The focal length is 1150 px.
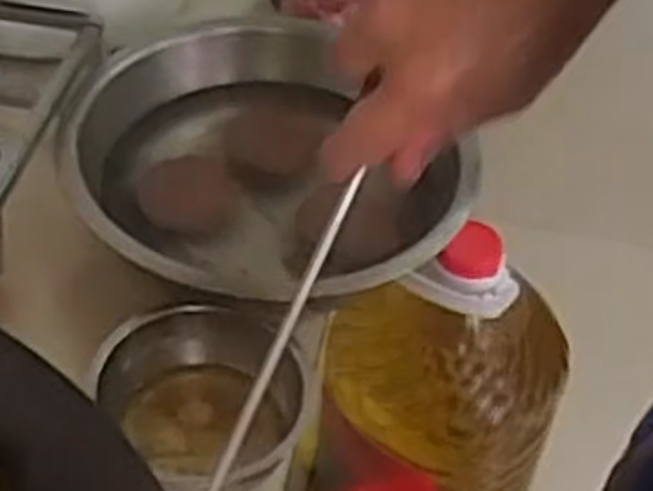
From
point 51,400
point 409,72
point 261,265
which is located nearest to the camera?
point 409,72

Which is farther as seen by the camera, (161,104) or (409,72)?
(161,104)

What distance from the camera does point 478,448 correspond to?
1238 mm

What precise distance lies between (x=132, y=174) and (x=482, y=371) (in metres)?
0.420

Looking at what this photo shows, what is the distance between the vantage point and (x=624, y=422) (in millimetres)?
2162

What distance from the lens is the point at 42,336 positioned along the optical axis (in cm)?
109.4

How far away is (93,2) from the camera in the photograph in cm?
126.5

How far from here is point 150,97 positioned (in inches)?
46.41

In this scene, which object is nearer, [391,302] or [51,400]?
[51,400]

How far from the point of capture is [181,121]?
1.187m

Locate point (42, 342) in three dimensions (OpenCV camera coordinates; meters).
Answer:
(-0.268, 0.090, 1.093)

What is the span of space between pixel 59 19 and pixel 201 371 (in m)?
0.409

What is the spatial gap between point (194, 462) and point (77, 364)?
19.6 centimetres

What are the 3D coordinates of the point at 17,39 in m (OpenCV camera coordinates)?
(-0.351, -0.234, 1.290)

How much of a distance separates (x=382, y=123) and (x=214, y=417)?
0.594 m

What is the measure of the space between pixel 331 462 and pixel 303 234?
353mm

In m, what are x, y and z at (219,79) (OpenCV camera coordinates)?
(-0.115, -0.179, 1.220)

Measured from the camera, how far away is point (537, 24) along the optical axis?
421 mm

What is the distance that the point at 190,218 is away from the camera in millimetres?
1111

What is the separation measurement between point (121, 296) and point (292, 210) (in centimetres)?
18.9

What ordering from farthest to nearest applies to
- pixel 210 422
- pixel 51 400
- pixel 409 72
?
pixel 210 422 > pixel 51 400 > pixel 409 72

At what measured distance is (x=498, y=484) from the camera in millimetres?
1292

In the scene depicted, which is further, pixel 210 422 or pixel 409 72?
pixel 210 422
